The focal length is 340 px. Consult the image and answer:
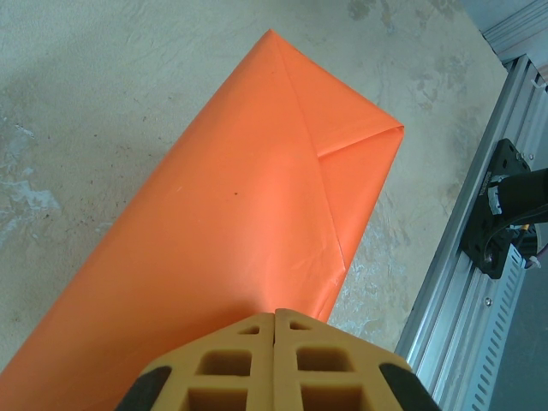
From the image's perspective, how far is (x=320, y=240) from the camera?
0.105m

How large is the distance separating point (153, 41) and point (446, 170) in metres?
0.345

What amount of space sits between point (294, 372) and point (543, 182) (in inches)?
16.61

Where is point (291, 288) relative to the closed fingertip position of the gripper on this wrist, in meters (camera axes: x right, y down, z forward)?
(0.005, -0.009, 0.004)

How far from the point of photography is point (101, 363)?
7.6cm

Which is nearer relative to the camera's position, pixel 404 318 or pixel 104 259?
pixel 104 259

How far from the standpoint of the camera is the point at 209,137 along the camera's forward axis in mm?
97

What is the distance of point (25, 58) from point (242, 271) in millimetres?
222

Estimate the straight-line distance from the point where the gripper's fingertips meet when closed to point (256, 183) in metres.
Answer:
0.041

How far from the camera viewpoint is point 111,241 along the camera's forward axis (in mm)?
84

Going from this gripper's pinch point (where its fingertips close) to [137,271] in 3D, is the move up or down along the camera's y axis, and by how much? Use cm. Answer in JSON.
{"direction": "up", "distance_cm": 1.7}

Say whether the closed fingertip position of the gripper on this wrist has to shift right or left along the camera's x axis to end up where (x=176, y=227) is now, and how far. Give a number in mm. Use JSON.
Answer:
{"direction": "left", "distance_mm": 26}

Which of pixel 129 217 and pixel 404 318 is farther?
pixel 404 318

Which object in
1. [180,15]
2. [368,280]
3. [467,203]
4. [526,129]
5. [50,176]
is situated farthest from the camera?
[526,129]

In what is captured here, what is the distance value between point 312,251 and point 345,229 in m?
0.015

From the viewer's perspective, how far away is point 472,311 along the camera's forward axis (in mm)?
372

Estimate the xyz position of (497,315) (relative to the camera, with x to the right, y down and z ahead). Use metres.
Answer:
(0.270, 0.133, 0.392)

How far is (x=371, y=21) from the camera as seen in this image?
0.384m

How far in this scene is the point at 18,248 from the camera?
0.193 metres

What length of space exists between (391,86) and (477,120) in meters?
0.163

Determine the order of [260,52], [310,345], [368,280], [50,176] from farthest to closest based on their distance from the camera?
[368,280] > [50,176] > [260,52] > [310,345]

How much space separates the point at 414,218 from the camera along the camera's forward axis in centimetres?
35.7

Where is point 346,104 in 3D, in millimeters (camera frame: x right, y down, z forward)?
(28, -36, 121)

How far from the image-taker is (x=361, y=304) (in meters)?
0.302

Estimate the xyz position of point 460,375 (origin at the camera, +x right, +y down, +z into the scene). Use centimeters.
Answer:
(19.8, 18.0, 34.5)

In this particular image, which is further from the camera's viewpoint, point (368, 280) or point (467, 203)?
point (467, 203)

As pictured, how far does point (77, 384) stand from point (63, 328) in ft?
0.042
